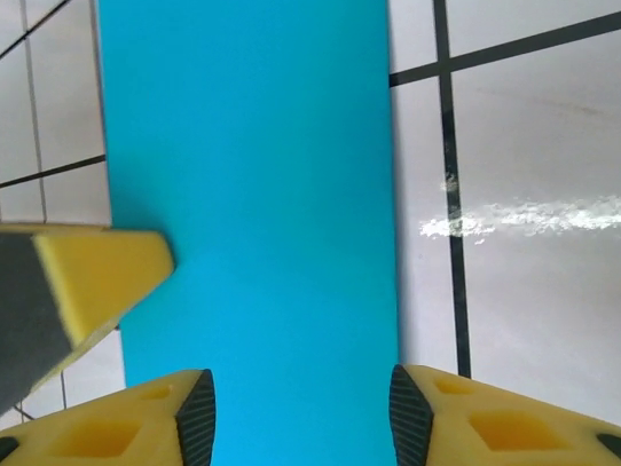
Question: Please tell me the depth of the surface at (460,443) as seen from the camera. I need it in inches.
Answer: 2.5

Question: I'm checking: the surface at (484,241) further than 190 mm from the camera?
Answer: no

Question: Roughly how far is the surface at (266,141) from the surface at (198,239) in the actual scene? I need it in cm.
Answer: 4.1

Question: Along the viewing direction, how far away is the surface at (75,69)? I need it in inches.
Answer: 10.6

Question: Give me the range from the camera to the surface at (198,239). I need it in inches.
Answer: 6.1

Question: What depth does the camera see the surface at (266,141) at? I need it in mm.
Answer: 149

